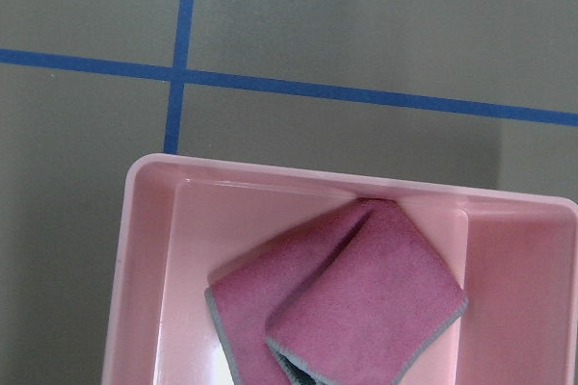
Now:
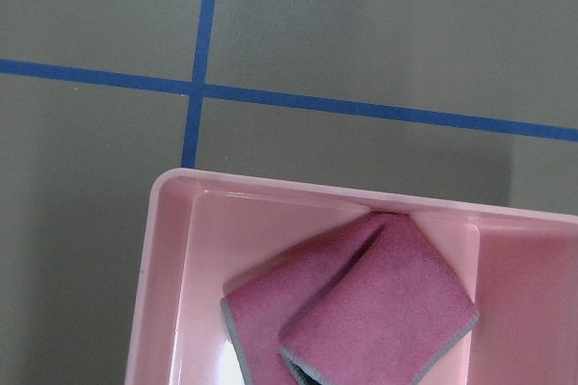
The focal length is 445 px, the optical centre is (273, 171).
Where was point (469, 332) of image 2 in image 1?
[458, 319]
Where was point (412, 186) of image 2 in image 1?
[400, 172]
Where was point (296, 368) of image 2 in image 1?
[282, 358]
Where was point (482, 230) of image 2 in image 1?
[470, 215]
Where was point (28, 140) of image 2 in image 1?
[4, 129]
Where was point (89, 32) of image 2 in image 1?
[65, 16]
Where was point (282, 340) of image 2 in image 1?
[268, 330]
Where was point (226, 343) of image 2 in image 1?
[212, 334]
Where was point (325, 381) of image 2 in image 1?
[312, 371]
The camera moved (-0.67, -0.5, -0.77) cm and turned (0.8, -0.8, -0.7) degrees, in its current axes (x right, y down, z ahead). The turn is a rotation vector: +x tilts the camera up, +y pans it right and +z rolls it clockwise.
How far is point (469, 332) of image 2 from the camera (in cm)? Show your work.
Match in image 1: (458, 319)
Lens distortion: small
Without the rotation = (458, 319) rotated by (-0.8, 0.8, 0.7) degrees = (464, 329)
Shift in x = 464 - 469 = -5 px, too small to triangulate
Estimated depth ≈ 33.7 cm
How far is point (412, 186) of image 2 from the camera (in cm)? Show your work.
Match in image 1: (400, 172)
Lens distortion: small
Without the rotation = (400, 172) rotated by (-0.8, 0.8, 0.7) degrees = (407, 180)
Shift in y = 180 - 186 = -6 px, too small to triangulate
Estimated depth ≈ 34.5 cm
